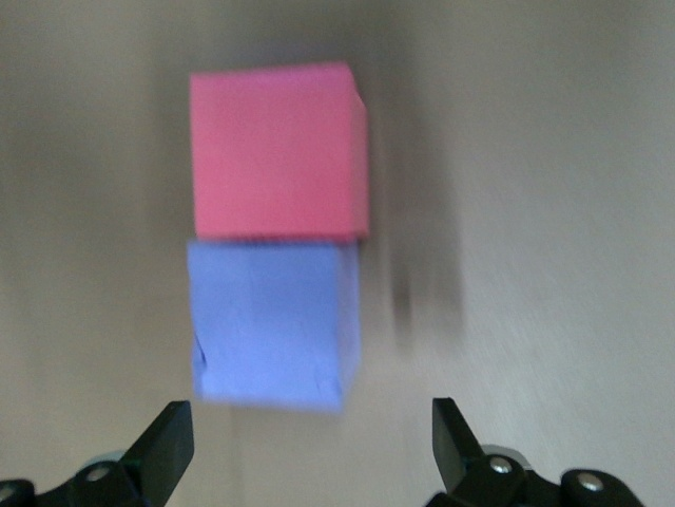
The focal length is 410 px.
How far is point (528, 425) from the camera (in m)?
0.196
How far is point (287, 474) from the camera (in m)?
0.222
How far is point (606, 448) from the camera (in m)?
0.190
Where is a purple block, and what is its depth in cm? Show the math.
Pixel: (275, 322)
Opposite edges: (272, 406), (275, 243)
Apparent size = √((275 - 272)² + (406 - 243)²) = 163 px
True size ≈ 6.1 cm
Depth = focal length × true size / apparent size = 410 × 6.1 / 163 = 15.3 cm
